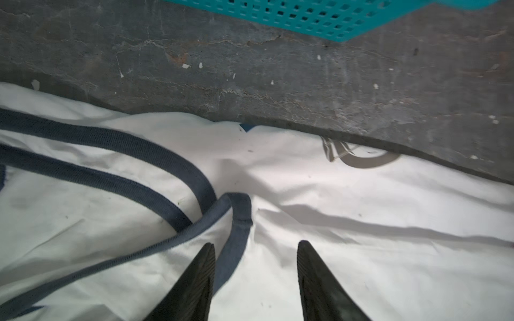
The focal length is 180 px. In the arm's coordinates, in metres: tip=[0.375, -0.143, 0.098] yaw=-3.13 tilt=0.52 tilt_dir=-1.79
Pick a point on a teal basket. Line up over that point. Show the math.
Teal basket: pixel (336, 20)
Spot straight below the gripper: (244, 215)
Offset right in the image ≈ 0.077 m
Offset up in the image ≈ 0.160 m
Image right, in the arm's axes = (cos(yaw), sin(yaw)) = (cos(-3.13), sin(-3.13)) = (-1.000, -0.012)
Image up, in the arm's axes = (-sin(yaw), cos(yaw)) = (0.012, -1.000)
Move = offset right * image right + offset up * image up = 0.077 * (-1.000, -0.012) + 0.160 * (0.012, -1.000) = (-0.075, -0.161) m
Goal = tip + move = (0.375, -0.143) + (-0.075, -0.161) = (0.300, -0.304) m
Length of the move = sqrt((-0.075)^2 + (-0.161)^2) = 0.178 m
Lined up to begin with (within 0.02 m)? 0.178 >= 0.02, so no
